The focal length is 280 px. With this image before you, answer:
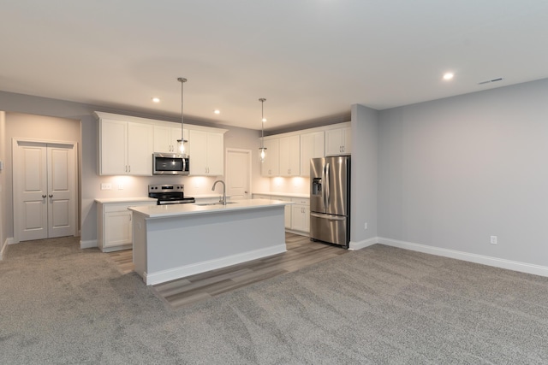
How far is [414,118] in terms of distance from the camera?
16.7 feet

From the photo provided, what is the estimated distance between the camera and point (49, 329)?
96.6 inches

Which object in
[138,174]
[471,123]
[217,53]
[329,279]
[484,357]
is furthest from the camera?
[138,174]

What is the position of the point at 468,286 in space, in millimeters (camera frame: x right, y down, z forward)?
(2421, 1298, 3465)

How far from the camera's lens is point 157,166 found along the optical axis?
5.68 metres

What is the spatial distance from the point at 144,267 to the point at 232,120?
4011mm

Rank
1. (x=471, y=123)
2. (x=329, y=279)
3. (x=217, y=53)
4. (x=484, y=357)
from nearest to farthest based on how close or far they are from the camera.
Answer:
1. (x=484, y=357)
2. (x=217, y=53)
3. (x=329, y=279)
4. (x=471, y=123)

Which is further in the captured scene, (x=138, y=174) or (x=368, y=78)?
(x=138, y=174)

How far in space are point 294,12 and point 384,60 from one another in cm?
148

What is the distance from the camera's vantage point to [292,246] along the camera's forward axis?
17.8 ft

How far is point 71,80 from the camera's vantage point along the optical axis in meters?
3.95

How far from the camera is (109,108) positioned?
543 cm

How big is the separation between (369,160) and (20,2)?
5.16 metres

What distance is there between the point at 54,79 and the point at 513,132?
6588 millimetres

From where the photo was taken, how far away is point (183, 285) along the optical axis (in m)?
3.47

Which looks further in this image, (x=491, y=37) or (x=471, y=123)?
(x=471, y=123)

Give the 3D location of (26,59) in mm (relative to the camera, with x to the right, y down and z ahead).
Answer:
(-2868, -1431, 3236)

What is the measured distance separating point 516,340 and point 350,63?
10.4 feet

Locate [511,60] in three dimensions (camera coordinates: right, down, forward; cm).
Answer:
(275, -141, 322)

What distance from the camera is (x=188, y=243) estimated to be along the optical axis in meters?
3.85

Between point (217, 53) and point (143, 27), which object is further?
point (217, 53)

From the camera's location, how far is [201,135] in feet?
20.6

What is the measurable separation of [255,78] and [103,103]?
3.14 meters
